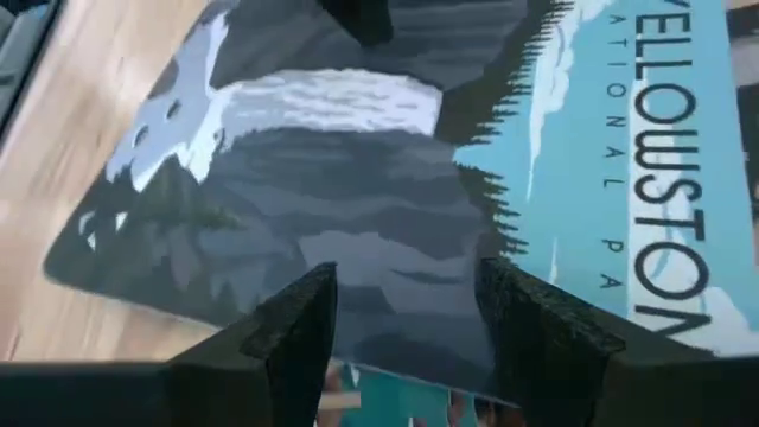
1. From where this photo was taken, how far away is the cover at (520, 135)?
approx. 11.9 centimeters
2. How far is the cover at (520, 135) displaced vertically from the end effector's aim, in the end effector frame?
up by 3.6 centimeters
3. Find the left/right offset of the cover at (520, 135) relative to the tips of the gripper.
right by 3.3 centimeters
